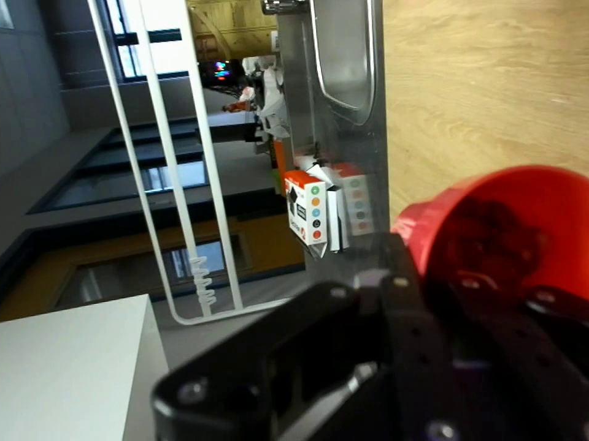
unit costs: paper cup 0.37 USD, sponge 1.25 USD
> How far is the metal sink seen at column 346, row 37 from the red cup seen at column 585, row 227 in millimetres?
687
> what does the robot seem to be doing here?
It seems to be picking up or moving a red cup at a wooden surface.
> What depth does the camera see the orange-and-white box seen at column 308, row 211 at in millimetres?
1107
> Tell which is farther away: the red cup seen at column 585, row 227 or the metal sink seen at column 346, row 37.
metal sink
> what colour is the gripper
Mostly black
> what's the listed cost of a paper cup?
A paper cup is listed at 0.37 USD.
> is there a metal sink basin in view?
Yes, part of a metal sink basin is visible near the top.
